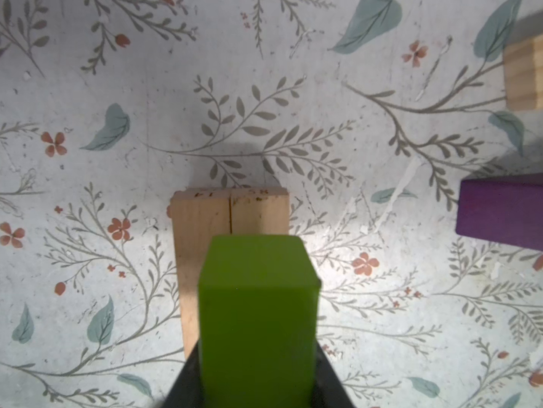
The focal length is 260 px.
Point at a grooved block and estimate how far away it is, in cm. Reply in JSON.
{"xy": [258, 206], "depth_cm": 10.7}
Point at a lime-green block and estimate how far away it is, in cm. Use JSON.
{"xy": [258, 279], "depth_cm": 6.3}
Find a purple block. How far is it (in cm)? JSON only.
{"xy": [522, 211], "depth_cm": 12.2}
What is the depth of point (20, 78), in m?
0.120
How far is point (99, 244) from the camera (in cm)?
14.0
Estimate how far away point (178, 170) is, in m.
0.132
